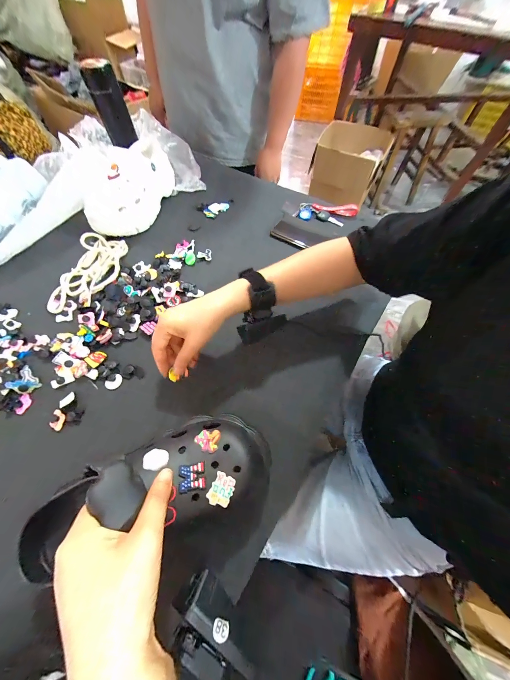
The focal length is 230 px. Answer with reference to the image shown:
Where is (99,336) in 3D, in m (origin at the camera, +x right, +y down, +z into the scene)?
(-0.256, -0.006, 0.386)

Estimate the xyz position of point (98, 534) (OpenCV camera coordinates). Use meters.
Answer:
(-0.113, 0.141, 0.170)

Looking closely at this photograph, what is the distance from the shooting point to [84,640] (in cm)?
13.6

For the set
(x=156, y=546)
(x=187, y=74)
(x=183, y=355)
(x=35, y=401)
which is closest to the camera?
(x=156, y=546)

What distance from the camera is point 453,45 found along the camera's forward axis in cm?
153.1

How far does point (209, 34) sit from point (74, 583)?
1038 millimetres

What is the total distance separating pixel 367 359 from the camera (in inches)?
22.56

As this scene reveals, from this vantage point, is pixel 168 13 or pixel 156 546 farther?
pixel 168 13

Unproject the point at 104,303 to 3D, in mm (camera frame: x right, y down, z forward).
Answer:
(-274, -66, 429)

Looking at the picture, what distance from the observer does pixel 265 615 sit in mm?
508

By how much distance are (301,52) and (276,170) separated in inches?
10.60

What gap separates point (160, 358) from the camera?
1.036ft

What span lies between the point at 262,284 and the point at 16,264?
50.7cm

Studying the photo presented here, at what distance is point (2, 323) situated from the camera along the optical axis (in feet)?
1.33

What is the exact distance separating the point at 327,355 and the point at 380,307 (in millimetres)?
139

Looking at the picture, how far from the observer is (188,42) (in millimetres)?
631

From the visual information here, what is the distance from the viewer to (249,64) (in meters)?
0.65

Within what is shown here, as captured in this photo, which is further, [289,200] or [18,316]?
[289,200]

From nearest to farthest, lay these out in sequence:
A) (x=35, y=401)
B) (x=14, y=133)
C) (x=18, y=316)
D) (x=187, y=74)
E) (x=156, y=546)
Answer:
1. (x=156, y=546)
2. (x=35, y=401)
3. (x=18, y=316)
4. (x=14, y=133)
5. (x=187, y=74)

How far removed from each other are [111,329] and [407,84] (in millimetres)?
2726

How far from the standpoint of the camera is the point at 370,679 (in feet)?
1.35

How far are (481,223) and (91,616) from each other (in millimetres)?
443

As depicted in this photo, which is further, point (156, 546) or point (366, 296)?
point (366, 296)
